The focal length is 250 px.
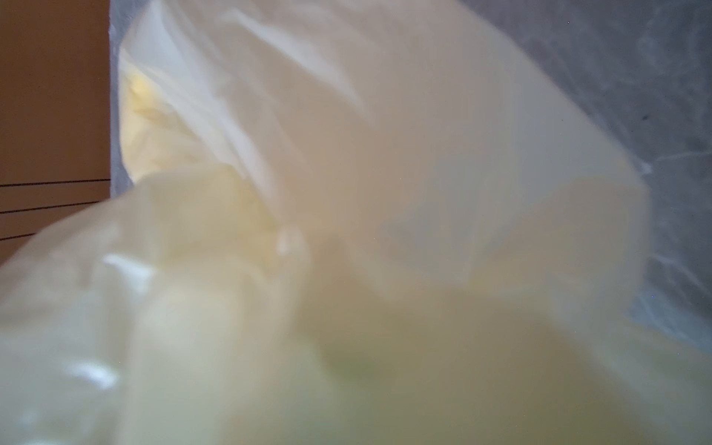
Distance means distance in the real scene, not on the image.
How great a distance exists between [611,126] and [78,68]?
0.50 metres

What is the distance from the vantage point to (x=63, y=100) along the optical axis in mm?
310

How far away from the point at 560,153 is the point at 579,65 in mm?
32

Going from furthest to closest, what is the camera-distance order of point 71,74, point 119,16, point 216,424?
point 71,74
point 119,16
point 216,424

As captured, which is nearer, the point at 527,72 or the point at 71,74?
the point at 527,72

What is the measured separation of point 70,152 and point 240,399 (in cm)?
45.7

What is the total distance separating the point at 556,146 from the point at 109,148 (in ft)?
1.70

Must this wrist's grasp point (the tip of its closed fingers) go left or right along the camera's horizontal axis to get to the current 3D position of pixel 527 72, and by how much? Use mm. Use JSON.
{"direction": "right", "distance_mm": 79}

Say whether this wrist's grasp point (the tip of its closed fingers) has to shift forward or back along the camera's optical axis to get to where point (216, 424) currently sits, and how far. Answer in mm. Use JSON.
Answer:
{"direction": "back", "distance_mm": 35}

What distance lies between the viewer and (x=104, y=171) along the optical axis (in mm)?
380

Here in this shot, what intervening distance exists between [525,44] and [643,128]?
53 millimetres

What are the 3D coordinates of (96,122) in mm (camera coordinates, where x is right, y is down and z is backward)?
(-347, -120, -346)

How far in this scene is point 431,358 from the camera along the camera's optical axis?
0.10 metres

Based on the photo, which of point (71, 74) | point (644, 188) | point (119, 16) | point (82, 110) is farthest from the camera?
point (82, 110)

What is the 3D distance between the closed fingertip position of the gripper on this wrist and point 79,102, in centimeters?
45.4

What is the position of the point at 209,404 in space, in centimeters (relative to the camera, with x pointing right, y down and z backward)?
(-6.7, 8.6, -12.1)

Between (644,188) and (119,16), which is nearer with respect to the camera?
(644,188)

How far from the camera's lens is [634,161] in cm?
9.7

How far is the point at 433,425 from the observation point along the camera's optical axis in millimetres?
82

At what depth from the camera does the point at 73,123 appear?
1.074 feet

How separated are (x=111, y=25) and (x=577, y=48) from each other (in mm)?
399

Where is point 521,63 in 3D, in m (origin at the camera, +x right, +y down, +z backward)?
(0.075, -0.061, -0.108)

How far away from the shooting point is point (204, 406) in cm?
12.0

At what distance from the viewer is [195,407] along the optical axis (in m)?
0.12

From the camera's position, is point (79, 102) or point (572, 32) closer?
point (572, 32)

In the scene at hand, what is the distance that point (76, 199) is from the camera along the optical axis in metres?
0.37

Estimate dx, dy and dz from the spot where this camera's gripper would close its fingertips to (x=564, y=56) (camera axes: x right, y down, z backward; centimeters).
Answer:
(8.9, -11.1, -0.7)
